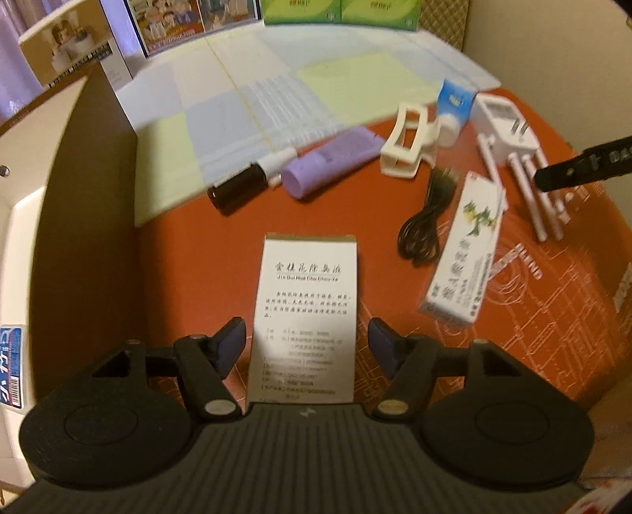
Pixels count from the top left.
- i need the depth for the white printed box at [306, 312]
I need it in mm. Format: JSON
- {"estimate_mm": 148}
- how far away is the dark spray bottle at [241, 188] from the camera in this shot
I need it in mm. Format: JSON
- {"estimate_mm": 233}
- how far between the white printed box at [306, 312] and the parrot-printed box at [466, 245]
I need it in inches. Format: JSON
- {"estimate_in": 5.0}
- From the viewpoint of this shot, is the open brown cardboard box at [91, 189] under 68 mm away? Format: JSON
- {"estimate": false}
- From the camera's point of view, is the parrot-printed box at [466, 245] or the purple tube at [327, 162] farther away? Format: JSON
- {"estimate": "purple tube"}
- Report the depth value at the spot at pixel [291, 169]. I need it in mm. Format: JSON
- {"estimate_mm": 221}
